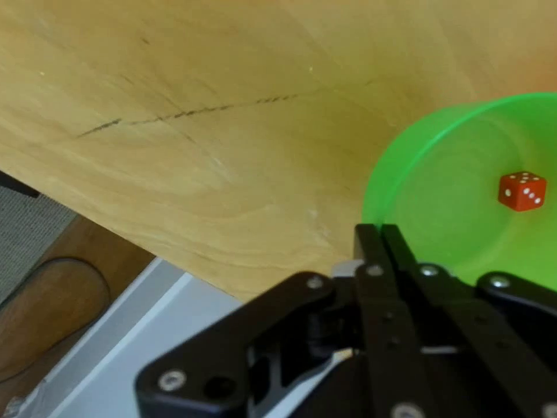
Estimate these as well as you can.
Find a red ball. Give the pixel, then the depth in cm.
I can't see the red ball here.
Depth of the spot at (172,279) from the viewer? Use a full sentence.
From the viewpoint of this photo, the spot at (172,279) is 105.1 centimetres away.
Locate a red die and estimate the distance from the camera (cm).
(523,191), 21.4 centimetres
